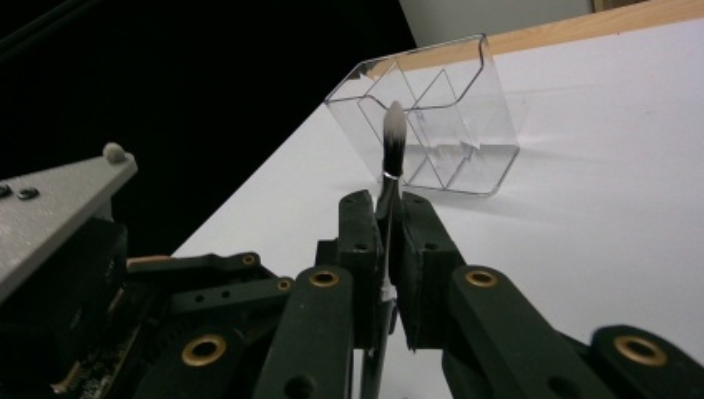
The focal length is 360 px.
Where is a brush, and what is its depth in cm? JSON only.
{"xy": [387, 211], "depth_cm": 9.4}
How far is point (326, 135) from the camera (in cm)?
51.4
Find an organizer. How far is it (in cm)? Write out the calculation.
Position in the image: (439, 78)
Edges: (403, 51), (437, 188)
Apparent size = sqrt((437 - 403)^2 + (188 - 51)^2) = 141 px
Actual size ≈ 11.8 cm
Distance from the camera = focal length * actual size / apparent size = 360 * 11.8 / 141 = 30.1 cm
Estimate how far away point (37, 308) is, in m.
0.097
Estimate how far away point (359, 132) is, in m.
0.314
